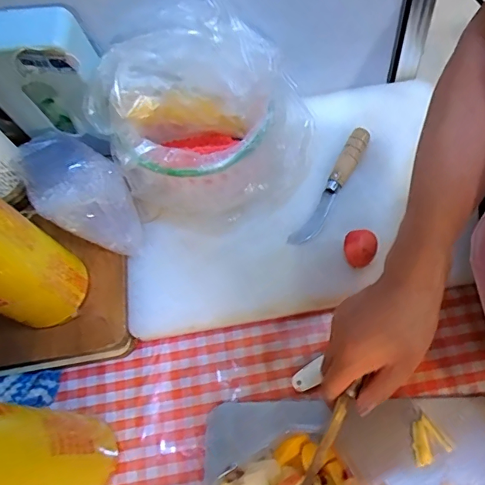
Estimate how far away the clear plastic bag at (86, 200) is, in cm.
55.9
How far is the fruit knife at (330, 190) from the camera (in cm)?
59.4
